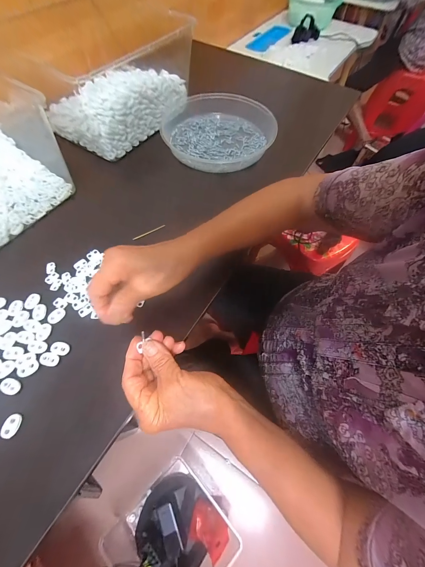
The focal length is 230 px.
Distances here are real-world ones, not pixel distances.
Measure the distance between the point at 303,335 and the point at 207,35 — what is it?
1.522 m

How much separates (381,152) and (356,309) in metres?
1.069

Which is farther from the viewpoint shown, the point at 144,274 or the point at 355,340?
the point at 355,340

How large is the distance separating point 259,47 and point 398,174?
1.190m

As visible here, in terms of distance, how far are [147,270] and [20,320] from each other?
0.711 ft

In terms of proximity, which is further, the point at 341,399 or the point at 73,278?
the point at 73,278

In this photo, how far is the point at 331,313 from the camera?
0.288m

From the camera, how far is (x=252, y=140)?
1.622 feet

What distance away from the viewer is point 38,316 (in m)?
0.306

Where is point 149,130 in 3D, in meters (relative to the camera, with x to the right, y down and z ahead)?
(-0.135, -0.327, 0.488)

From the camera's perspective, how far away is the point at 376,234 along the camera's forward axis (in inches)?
9.69

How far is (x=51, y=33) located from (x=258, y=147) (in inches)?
20.59

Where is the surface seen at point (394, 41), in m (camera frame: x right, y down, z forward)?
(1.195, -1.589, 1.496)

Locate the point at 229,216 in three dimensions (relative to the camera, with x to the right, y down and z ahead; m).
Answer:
(0.021, -0.081, 0.275)

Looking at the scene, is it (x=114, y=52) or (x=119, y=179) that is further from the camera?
(x=114, y=52)

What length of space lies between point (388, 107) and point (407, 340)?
227.5 cm

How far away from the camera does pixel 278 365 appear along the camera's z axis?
1.187 ft

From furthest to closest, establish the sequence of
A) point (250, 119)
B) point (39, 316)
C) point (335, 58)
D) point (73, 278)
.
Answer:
point (335, 58), point (250, 119), point (73, 278), point (39, 316)

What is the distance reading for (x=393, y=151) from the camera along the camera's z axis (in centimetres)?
93.2

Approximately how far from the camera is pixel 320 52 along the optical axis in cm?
95.5

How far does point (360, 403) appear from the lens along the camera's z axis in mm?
225

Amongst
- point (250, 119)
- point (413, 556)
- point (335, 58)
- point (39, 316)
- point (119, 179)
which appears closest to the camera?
point (413, 556)

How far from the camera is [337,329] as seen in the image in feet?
0.911
